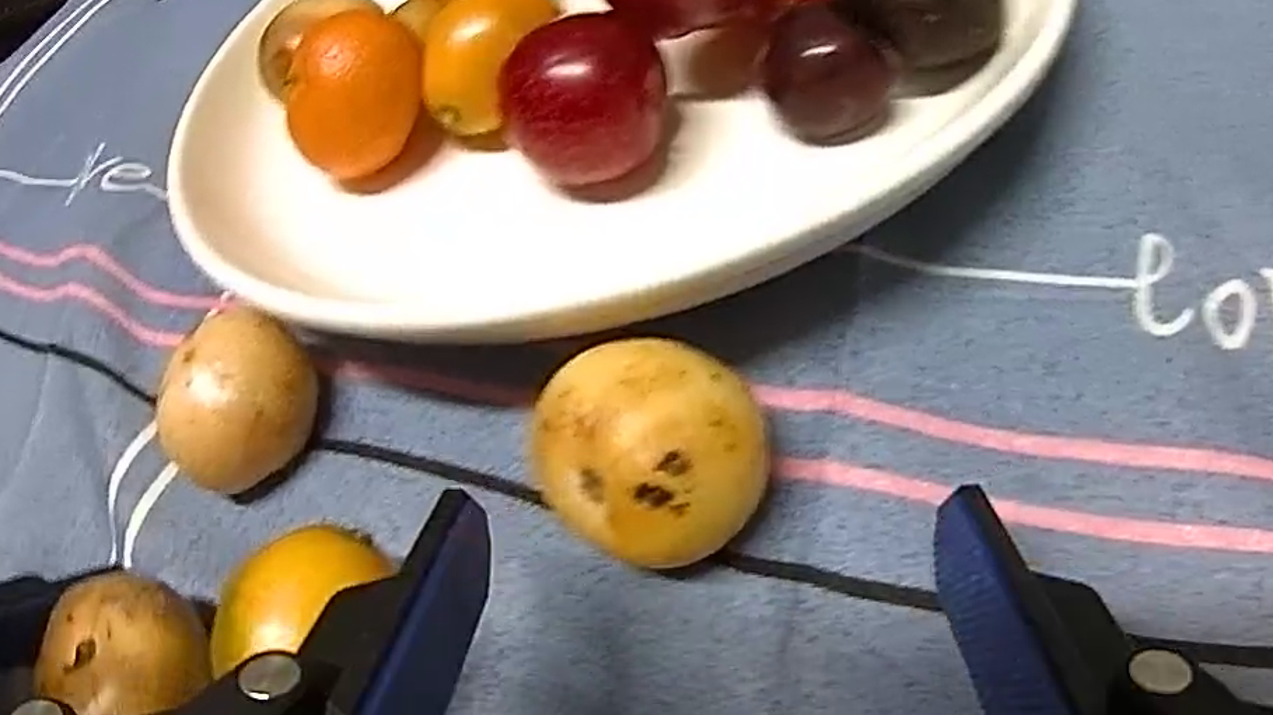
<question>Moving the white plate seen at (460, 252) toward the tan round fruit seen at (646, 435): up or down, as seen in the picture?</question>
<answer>down</answer>
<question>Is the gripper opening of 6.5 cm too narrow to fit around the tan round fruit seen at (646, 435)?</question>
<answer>No</answer>
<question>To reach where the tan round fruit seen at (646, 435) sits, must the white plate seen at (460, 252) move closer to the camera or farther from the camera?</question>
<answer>closer</answer>
